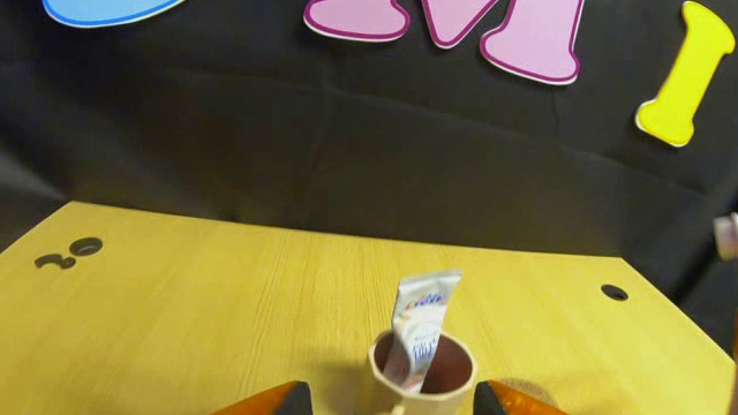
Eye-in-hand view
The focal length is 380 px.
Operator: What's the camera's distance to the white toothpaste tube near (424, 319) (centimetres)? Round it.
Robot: roughly 22 centimetres
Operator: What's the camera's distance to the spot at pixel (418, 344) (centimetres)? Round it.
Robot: roughly 22 centimetres
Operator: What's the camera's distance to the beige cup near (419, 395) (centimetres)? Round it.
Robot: roughly 19 centimetres
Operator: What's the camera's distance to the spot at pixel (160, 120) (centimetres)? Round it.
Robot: roughly 42 centimetres
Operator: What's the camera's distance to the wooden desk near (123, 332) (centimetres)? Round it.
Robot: roughly 29 centimetres
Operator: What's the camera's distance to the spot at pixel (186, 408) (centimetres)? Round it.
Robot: roughly 24 centimetres
